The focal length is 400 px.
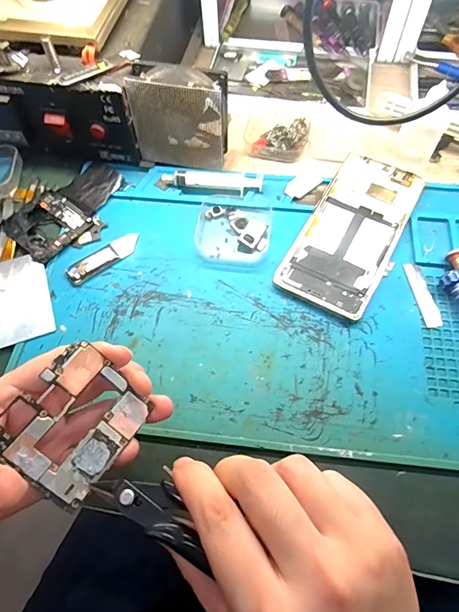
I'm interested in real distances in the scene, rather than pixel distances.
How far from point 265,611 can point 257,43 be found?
0.538 metres

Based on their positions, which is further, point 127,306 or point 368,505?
point 127,306

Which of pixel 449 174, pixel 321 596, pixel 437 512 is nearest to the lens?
pixel 321 596

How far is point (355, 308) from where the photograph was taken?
1.021ft

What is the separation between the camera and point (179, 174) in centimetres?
36.9

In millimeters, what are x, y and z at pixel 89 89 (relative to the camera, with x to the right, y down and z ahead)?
(-112, -173, 323)

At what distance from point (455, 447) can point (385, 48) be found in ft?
1.398

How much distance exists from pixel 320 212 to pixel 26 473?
28.8 centimetres

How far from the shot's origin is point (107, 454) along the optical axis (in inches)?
8.19

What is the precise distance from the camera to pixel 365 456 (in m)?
0.267

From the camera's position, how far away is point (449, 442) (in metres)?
0.269

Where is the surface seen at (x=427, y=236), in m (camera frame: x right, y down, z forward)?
(0.172, -0.060, 0.346)

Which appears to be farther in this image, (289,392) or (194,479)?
(289,392)

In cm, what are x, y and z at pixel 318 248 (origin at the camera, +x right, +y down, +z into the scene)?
(7.5, -4.8, 33.5)

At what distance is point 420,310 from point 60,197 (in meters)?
0.331

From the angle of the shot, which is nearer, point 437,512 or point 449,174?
point 437,512

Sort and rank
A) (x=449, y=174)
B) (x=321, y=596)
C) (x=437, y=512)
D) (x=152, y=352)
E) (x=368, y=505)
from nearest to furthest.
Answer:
1. (x=321, y=596)
2. (x=368, y=505)
3. (x=437, y=512)
4. (x=152, y=352)
5. (x=449, y=174)

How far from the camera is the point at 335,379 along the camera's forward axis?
29.3 cm

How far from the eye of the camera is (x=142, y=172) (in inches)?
15.33

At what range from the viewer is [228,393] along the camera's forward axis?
291mm

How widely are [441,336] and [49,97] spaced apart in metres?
0.375

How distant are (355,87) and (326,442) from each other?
390 mm

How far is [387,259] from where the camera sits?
33.0 centimetres
